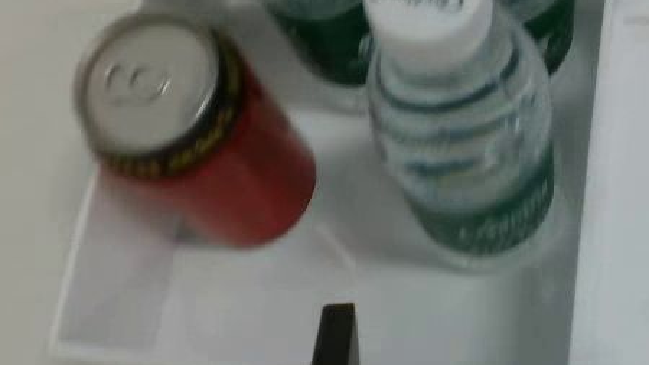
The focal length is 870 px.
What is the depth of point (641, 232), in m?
0.303
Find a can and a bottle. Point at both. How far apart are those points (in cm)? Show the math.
Can: at (180, 121), depth: about 30.3 cm
Bottle: at (459, 98), depth: about 24.6 cm
Difference in the image plane: about 9.3 cm
Depth difference = 30.3 - 24.6 = 5.7 cm
Straight-line distance = sqrt(difference in the image plane^2 + depth difference^2) = sqrt(9.3^2 + 5.7^2) = 10.9 cm
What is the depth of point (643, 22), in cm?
32.5
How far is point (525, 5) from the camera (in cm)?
30.9
